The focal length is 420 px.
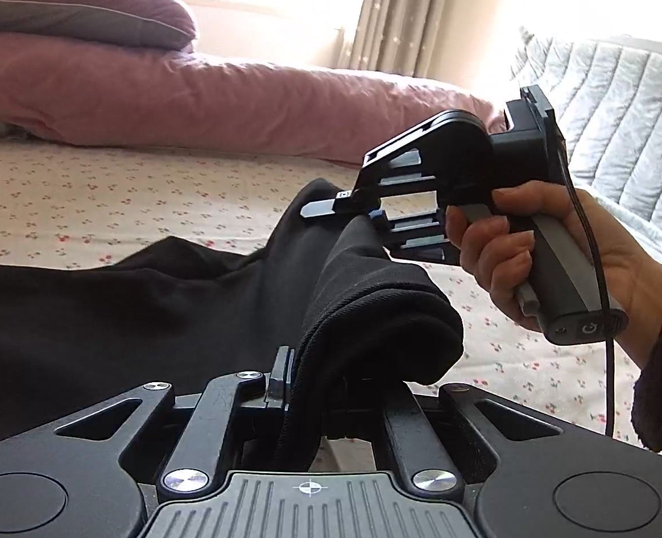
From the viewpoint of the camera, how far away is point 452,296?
0.451m

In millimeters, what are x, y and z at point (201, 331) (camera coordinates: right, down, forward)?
(-89, 44, 281)

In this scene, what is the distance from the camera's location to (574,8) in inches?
56.10

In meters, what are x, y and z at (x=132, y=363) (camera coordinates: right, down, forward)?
(-0.120, 0.058, 0.235)

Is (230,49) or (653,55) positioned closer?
(653,55)

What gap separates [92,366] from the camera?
22.1cm

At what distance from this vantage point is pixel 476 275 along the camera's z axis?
23.8 cm

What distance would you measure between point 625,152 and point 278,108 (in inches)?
44.98

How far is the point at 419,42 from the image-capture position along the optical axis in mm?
2471

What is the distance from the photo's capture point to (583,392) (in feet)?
1.099

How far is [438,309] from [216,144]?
2.275ft

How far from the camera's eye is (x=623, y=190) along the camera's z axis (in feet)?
3.644

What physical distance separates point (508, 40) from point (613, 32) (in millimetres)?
734

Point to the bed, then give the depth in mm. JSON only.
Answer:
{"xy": [28, 212], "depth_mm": 395}

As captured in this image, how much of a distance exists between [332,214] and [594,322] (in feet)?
0.642

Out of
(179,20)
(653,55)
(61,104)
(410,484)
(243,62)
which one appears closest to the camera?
(410,484)

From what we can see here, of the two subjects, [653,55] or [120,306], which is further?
[653,55]

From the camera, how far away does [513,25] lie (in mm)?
1845
